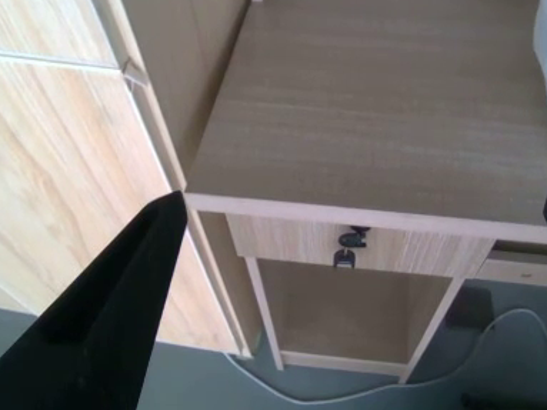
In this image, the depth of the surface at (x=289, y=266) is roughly 1059 mm.
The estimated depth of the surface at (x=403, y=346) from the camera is 940 mm.
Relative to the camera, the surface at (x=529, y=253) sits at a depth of 514 mm.
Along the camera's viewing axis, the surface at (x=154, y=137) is 480 mm out.
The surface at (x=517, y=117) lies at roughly 501 mm from the camera.
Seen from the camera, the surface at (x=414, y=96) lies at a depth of 529 mm.
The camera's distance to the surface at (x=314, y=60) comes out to 573 mm.
